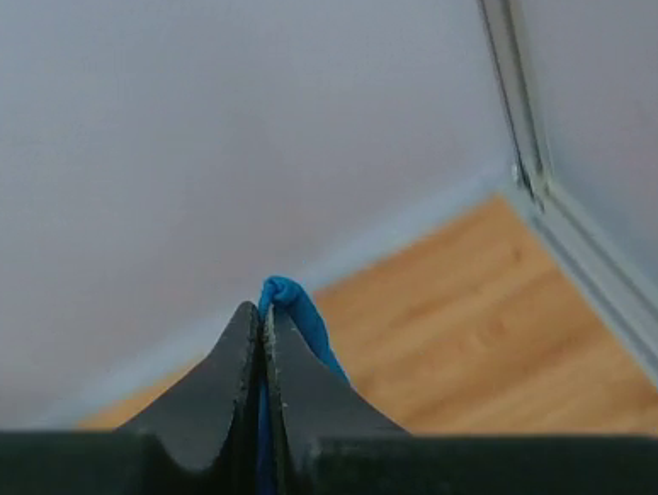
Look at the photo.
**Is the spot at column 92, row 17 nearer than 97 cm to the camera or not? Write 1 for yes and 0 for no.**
1

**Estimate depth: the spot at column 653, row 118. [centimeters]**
The spot at column 653, row 118 has a depth from the camera of 48.4 cm.

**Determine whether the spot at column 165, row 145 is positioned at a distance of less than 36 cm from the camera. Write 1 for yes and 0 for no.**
0

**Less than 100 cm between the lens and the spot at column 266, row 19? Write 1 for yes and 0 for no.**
1

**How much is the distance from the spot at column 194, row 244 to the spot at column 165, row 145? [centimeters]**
As the crow flies, the spot at column 194, row 244 to the spot at column 165, row 145 is 13.3 cm.

